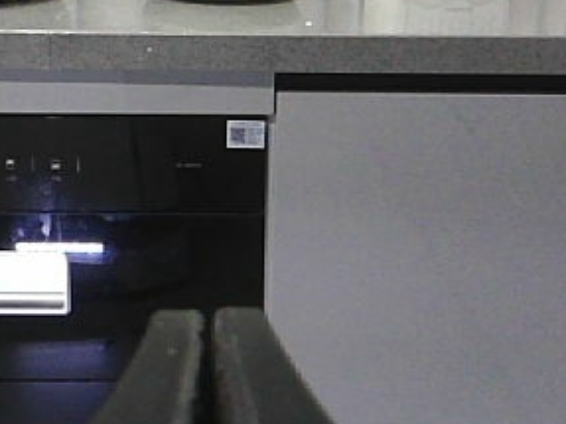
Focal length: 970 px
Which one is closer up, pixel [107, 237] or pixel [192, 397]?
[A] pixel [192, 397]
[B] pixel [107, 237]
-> [A] pixel [192, 397]
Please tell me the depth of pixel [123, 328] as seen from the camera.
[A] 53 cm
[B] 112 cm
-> [B] 112 cm
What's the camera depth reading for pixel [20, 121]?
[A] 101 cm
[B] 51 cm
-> [A] 101 cm
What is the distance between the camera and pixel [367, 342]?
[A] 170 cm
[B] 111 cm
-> [B] 111 cm
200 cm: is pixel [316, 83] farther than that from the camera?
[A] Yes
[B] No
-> [B] No
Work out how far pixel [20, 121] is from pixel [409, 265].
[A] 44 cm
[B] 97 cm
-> [A] 44 cm
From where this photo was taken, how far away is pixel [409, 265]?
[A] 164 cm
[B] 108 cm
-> [B] 108 cm
